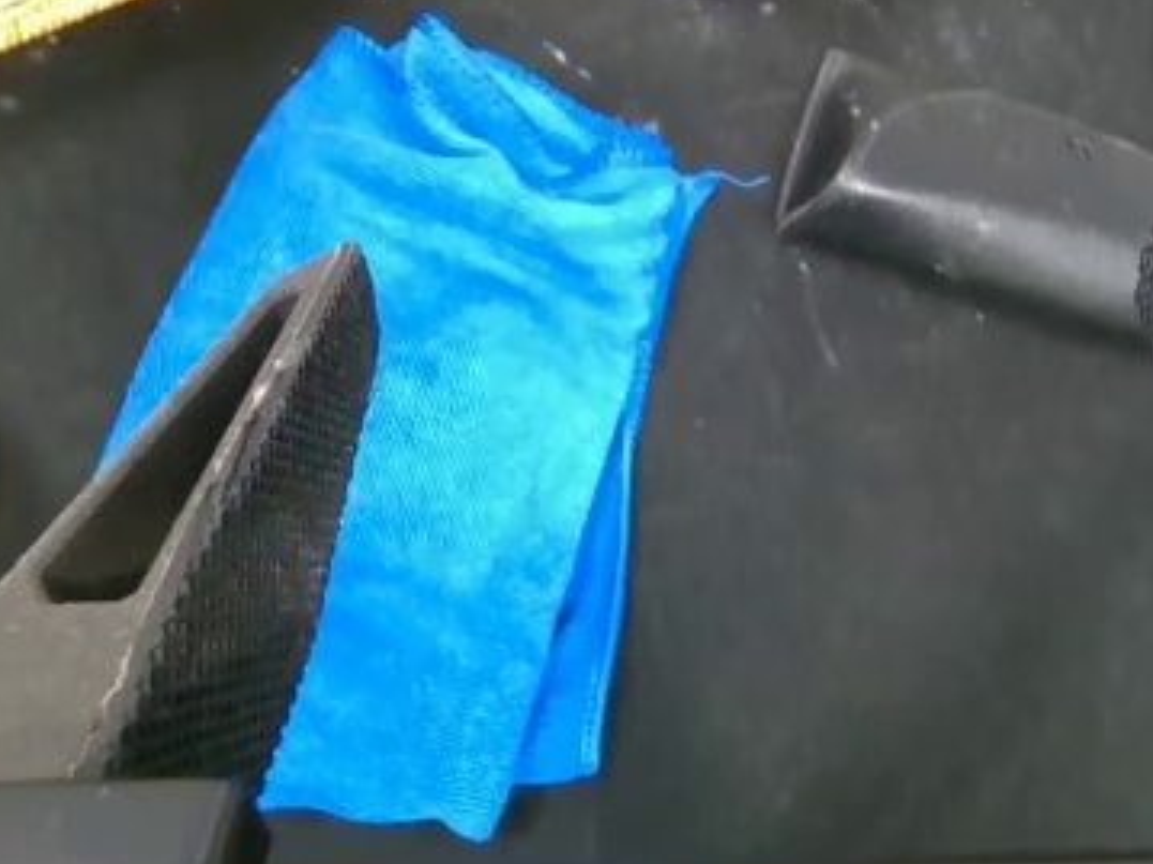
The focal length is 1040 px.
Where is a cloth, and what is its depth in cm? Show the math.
Location: (438, 432)
Edges: (309, 807), (468, 46)
Size in pixels = √((468 - 309)² + (807 - 46)²) = 777 px
Real size ≈ 18.6 cm
Distance from the camera = focal length · real size / size in pixels = 1040 · 18.6 / 777 = 24.9 cm
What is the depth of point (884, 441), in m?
0.31
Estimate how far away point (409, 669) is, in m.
0.23
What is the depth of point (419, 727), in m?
0.22
